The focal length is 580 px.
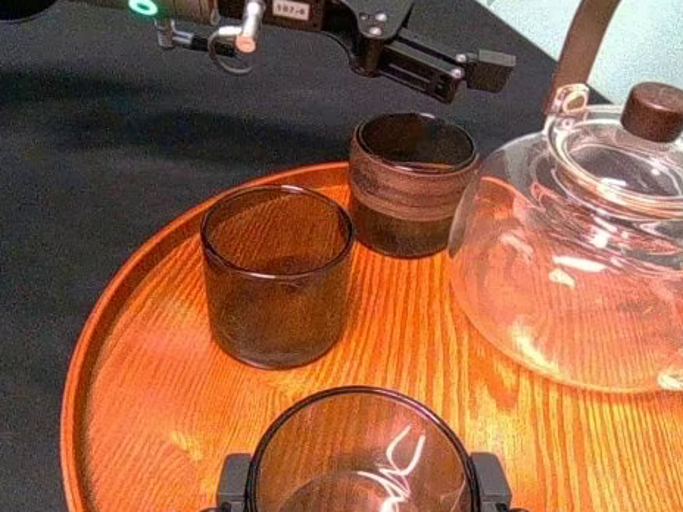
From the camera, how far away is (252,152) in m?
0.424

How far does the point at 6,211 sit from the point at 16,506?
20.1cm

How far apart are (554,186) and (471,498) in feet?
0.489

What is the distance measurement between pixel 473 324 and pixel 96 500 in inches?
7.25

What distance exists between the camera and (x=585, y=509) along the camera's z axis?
225 millimetres

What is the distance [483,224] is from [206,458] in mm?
162

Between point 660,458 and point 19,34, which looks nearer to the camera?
point 660,458

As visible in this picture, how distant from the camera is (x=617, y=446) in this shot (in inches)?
9.82

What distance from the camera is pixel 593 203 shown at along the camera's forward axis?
0.245 metres

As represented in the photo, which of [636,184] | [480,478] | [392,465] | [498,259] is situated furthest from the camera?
[498,259]

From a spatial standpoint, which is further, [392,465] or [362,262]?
[362,262]

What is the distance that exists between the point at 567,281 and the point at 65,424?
21.1 centimetres

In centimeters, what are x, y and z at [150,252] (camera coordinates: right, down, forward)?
(-10.2, -0.2, 30.9)

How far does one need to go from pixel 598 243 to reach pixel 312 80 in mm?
350

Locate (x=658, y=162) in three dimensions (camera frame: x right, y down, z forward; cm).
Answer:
(13.5, -4.0, 24.8)

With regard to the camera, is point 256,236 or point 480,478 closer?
point 480,478

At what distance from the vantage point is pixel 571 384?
10.38 inches

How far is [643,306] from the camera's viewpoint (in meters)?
0.235

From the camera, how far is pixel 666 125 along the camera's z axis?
0.240m

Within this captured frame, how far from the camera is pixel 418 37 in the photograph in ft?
0.954

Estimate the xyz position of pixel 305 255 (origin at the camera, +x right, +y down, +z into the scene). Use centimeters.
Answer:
(-1.9, 0.0, 30.0)

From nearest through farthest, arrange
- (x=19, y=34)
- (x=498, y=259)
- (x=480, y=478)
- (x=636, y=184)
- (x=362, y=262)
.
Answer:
(x=480, y=478) < (x=636, y=184) < (x=498, y=259) < (x=362, y=262) < (x=19, y=34)

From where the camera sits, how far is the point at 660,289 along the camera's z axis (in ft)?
0.763
